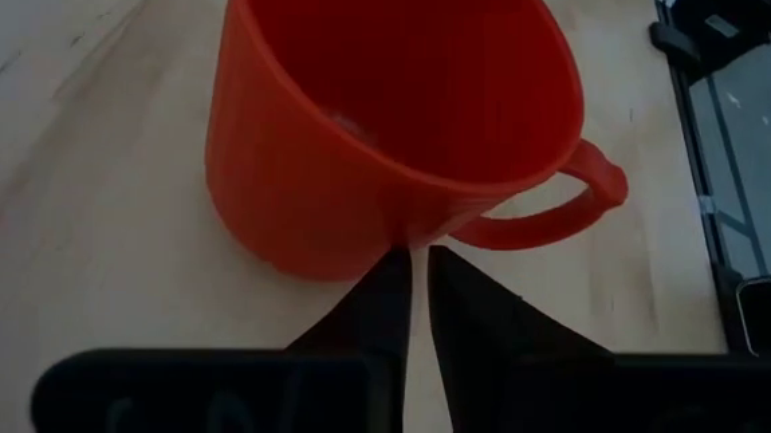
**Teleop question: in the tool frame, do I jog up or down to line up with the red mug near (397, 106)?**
up

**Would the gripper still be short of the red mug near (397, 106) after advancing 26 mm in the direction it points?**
yep

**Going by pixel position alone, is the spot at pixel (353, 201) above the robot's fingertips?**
yep

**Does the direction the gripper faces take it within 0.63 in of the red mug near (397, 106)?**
nope

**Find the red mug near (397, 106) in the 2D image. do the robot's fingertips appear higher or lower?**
lower

